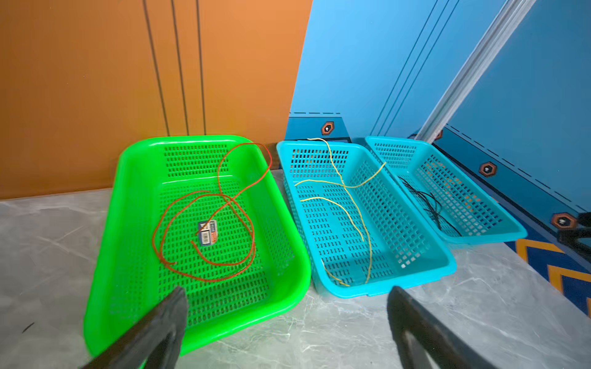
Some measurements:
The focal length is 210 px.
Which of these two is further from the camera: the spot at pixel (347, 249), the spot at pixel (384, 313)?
spot at pixel (347, 249)
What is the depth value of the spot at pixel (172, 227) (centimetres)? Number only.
40.4
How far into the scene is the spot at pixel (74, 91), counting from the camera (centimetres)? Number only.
34.0
